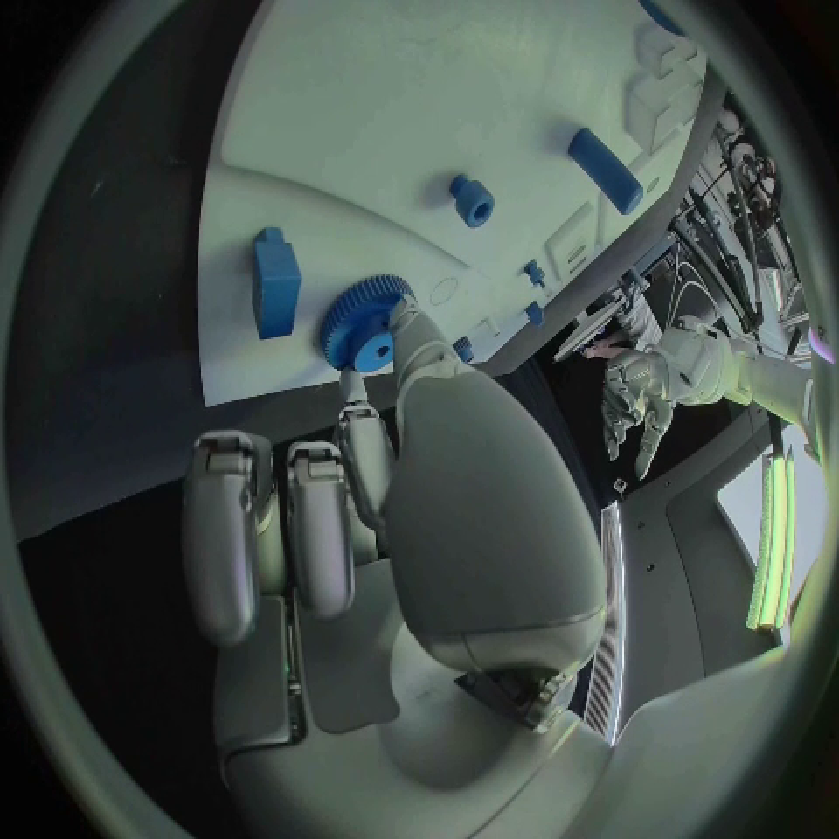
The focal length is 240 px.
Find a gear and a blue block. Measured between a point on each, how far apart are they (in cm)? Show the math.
Gear: at (362, 324), depth ~ 12.1 cm
Blue block: at (273, 278), depth ~ 5.4 cm
Offset across the image ~ 1.5 cm
Depth offset = 12.1 - 5.4 = 6.7 cm
Total distance = sqrt(offset across the image**2 + depth offset**2) = sqrt(1.5**2 + 6.7**2) = 6.9 cm
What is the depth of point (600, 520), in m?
1.872
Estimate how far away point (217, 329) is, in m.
0.078
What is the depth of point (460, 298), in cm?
17.3
